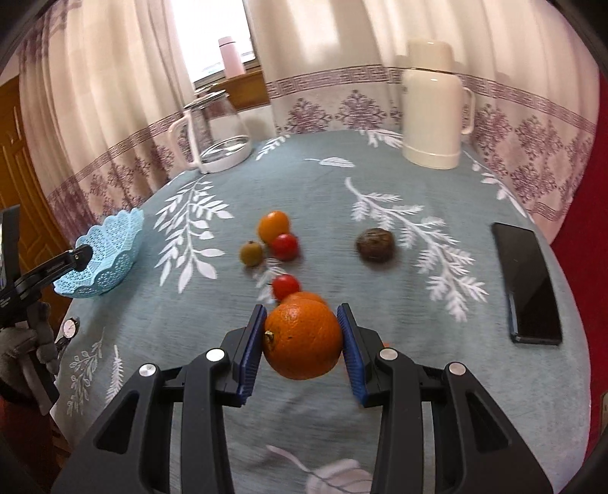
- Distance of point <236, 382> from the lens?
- The depth of point <236, 382> is 65 mm.
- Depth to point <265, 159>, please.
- Point <265, 159> lies at roughly 496 mm from the camera.
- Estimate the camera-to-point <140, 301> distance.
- The range from the camera to point <140, 301> is 250 mm.
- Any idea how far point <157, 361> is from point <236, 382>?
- Going straight from point <157, 361> to point <236, 382> covers 187 mm.
